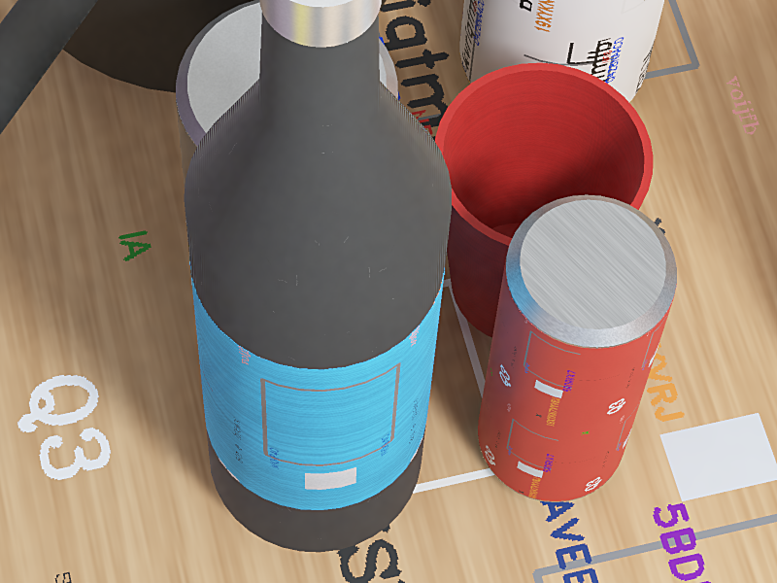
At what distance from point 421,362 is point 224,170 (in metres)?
0.111

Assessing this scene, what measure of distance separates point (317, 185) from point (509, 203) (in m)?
0.249

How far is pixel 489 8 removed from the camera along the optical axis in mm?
813

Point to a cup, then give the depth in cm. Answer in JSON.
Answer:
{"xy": [530, 164], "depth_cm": 81.1}

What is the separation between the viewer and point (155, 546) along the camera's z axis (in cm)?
78.1

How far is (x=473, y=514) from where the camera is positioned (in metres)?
0.791

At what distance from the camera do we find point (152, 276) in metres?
0.830

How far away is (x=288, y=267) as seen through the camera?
608 millimetres

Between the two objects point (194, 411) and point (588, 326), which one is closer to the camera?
point (588, 326)

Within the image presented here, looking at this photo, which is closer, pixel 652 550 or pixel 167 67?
pixel 652 550

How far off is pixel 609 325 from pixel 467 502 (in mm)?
138

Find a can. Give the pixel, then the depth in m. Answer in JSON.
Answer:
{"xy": [573, 345], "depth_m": 0.678}

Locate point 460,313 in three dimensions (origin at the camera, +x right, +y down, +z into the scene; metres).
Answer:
(0.027, 0.008, 0.827)

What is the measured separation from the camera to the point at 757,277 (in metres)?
0.838

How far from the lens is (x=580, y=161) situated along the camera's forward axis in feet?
2.623

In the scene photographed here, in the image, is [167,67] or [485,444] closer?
[485,444]

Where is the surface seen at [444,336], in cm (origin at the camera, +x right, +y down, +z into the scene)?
(2.1, 1.7, 82.2)

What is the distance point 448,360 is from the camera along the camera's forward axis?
81.8cm

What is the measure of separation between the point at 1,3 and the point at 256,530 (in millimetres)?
247
